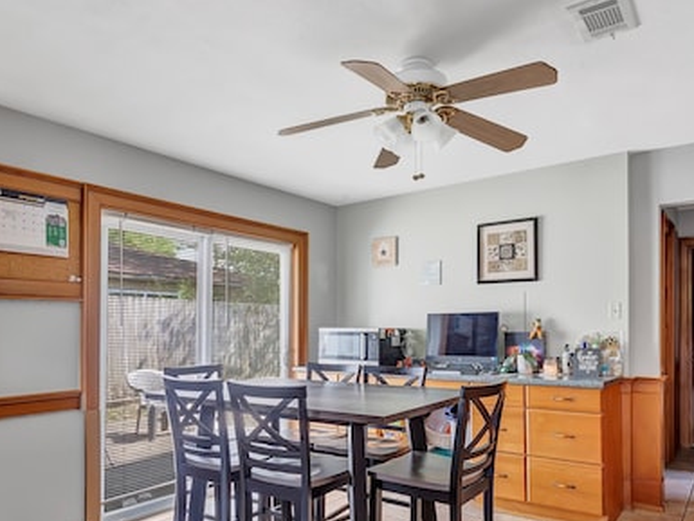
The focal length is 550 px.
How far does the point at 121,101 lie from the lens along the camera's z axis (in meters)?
3.03

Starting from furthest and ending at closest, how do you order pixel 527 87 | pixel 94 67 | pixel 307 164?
pixel 307 164 > pixel 94 67 > pixel 527 87

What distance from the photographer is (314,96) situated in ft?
9.77

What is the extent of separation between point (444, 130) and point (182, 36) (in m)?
1.17

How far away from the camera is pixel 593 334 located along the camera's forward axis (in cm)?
400

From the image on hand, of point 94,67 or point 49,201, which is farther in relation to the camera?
point 49,201

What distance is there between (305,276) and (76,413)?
2359mm

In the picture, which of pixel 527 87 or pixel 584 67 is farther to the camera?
pixel 584 67

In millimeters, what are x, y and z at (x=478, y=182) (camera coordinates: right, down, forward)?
(1088, -629, 4673)

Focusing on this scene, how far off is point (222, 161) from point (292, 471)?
2.52m

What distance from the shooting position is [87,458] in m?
3.25

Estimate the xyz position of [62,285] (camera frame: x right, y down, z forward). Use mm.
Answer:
(-1680, 155, 3230)

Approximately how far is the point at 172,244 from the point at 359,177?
156 centimetres

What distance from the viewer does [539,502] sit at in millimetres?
3562

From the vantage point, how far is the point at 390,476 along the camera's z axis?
2.35 metres

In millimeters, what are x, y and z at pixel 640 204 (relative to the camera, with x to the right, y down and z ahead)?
(2072, -382, 3982)

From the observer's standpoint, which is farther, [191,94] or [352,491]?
[191,94]

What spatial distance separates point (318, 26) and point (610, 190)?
2.67 m

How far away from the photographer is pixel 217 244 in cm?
434

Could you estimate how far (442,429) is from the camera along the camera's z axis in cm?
307

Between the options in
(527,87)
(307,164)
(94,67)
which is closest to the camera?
(527,87)

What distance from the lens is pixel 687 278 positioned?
5.56 meters

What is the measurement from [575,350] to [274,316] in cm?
246
